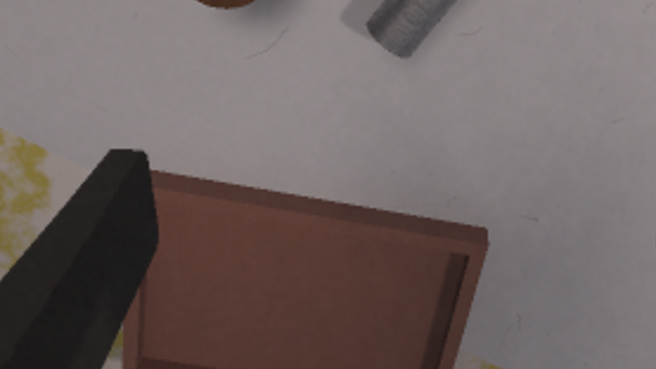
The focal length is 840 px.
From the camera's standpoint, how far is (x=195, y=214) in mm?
328

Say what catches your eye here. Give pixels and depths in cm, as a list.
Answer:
- tray (301, 301): 34.5 cm

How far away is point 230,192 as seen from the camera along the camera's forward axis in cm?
31.7

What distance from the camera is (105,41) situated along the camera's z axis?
0.975 ft

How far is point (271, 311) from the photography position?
0.349m
